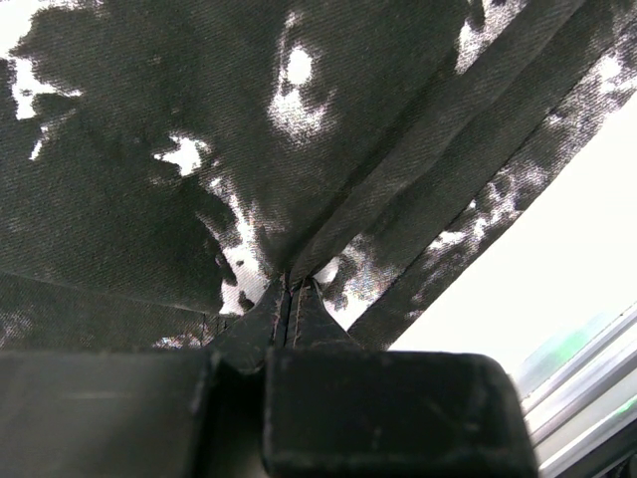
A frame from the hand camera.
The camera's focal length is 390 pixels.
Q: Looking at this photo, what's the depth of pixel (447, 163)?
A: 13.7 cm
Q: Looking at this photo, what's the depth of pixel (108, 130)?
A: 13.4 cm
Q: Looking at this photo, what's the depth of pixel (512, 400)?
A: 3.2 cm
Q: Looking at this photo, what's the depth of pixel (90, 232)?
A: 14.4 cm
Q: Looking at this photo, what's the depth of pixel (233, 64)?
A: 12.5 cm
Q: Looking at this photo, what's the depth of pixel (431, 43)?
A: 12.1 cm
